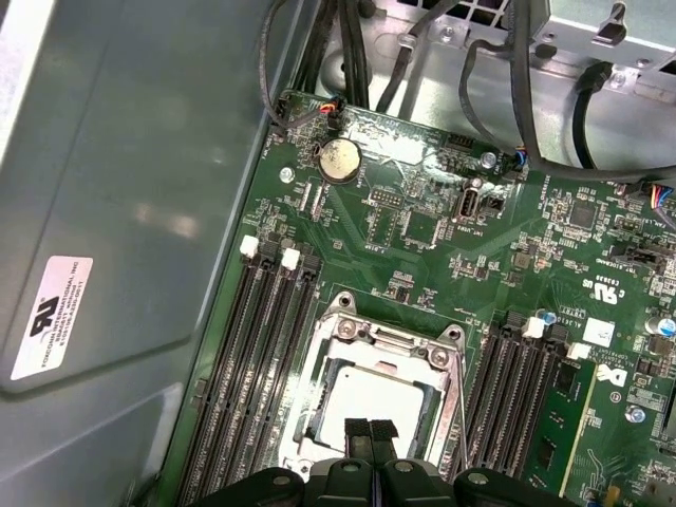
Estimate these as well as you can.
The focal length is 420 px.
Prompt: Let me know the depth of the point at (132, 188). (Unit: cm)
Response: Around 11.8cm

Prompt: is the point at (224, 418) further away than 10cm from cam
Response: Yes

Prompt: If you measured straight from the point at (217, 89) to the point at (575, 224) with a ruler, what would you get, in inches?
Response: Around 6.9in

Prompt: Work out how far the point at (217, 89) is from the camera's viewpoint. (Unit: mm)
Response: Around 152mm

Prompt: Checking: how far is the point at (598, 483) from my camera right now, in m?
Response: Around 0.197m

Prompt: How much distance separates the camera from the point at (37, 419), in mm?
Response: Around 108mm

